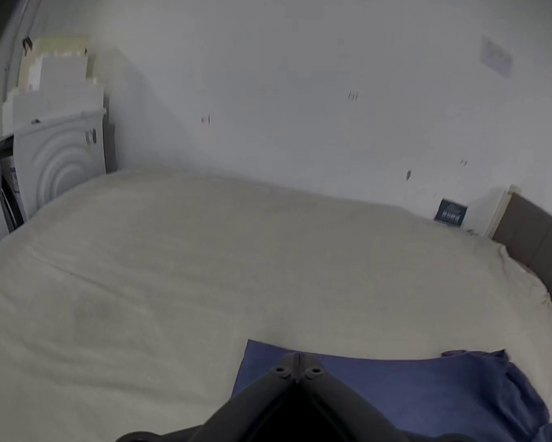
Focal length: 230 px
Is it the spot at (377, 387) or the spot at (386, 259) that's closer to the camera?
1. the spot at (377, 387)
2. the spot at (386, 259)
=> 1.
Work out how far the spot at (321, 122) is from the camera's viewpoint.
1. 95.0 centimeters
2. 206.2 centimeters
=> 1.
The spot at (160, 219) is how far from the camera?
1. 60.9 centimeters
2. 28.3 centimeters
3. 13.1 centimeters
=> 1.
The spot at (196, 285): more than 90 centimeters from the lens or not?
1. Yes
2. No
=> 2.
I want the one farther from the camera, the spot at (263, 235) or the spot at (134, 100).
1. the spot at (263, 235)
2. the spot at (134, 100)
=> 2.
